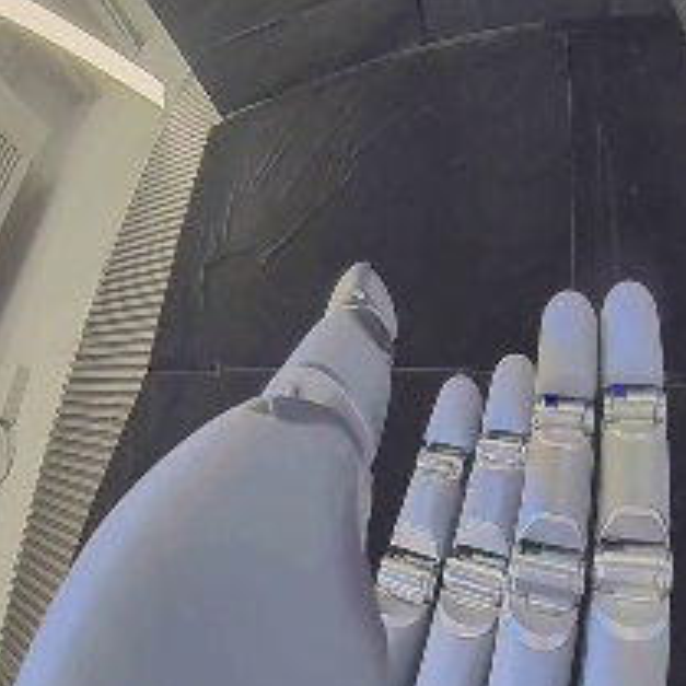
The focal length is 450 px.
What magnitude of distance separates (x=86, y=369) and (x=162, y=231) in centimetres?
45.5

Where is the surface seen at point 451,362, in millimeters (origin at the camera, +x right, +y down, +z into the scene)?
(188, 24, 770)

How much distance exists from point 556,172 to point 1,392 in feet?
6.635

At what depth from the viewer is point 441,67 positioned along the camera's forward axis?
1.084 meters

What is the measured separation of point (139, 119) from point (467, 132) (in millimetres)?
1561

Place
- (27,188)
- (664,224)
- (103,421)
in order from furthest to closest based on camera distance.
1. (27,188)
2. (103,421)
3. (664,224)

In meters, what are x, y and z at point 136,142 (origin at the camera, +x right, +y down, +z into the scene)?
(-0.868, -0.731, 1.783)

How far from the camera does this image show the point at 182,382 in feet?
3.518

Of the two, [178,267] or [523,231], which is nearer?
[523,231]

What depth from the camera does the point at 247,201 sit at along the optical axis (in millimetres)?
1209

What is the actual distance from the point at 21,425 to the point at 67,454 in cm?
38.2

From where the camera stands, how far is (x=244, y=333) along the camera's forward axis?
1027mm

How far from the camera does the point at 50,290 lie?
1.672 meters

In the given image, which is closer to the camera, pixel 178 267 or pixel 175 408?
pixel 175 408

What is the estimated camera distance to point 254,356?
987 millimetres

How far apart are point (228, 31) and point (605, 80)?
100.3 cm

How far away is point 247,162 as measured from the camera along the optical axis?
128.3 centimetres

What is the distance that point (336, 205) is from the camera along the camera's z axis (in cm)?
104.3

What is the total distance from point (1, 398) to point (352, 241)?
157.0cm

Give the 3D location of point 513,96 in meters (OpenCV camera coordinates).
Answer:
(0.380, -0.458, 0.944)

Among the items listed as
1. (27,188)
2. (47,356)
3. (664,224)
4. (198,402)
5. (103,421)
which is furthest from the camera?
(27,188)

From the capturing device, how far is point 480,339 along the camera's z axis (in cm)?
76.4

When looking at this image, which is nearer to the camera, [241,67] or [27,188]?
[241,67]
